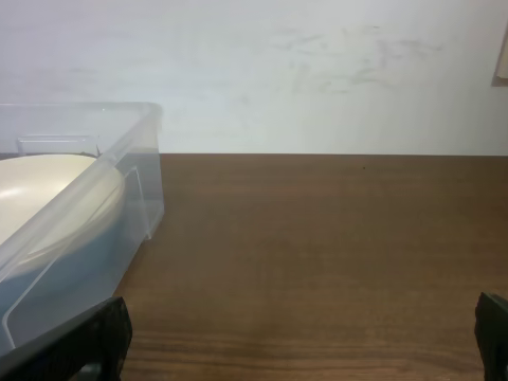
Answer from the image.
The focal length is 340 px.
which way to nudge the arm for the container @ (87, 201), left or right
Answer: Left.
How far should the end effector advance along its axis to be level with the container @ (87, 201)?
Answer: ~156 mm.
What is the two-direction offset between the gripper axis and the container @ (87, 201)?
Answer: Left by 156 mm, then down by 43 mm.
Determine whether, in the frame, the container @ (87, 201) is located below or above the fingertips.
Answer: Above.
